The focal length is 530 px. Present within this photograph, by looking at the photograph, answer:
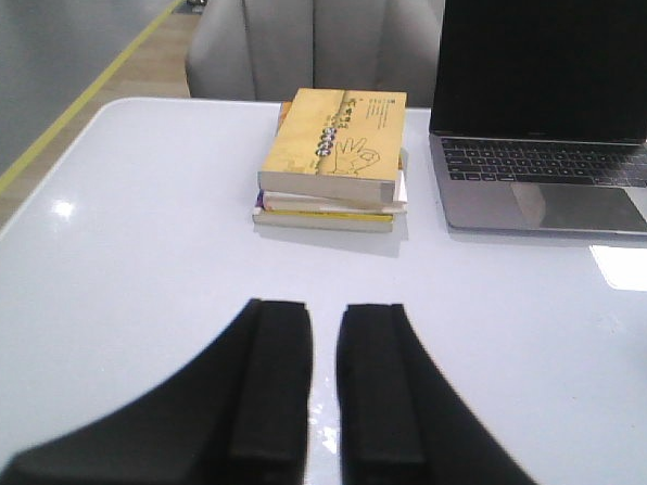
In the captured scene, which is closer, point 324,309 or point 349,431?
point 349,431

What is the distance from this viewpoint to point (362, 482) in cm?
7.2

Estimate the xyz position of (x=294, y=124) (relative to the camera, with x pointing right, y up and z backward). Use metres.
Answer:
(-0.034, 0.142, -0.631)

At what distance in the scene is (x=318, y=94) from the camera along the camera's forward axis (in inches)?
27.18

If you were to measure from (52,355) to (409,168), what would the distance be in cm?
44.6

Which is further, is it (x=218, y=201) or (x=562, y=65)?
(x=562, y=65)

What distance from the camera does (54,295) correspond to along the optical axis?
1.638 feet

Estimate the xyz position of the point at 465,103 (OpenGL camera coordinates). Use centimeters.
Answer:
(19.0, 18.7, -70.7)

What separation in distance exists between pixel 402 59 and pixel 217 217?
0.581 m

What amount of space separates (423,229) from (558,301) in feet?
0.501

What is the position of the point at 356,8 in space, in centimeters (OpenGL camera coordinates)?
(6.3, 44.4, -99.1)

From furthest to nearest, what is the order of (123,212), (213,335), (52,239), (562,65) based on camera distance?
(562,65)
(123,212)
(52,239)
(213,335)

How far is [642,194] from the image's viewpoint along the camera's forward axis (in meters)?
0.627

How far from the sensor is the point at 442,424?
0.260 feet

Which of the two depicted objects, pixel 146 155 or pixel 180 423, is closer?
pixel 180 423

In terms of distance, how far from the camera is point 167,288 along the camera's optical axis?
51.0 cm

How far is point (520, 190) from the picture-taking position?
62.9 cm

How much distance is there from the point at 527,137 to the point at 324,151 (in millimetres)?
318

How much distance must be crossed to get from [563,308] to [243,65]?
0.735m

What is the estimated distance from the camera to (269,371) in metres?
0.092

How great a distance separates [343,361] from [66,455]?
48 millimetres

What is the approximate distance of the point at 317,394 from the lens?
1.401ft

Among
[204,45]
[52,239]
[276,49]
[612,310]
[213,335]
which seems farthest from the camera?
[276,49]
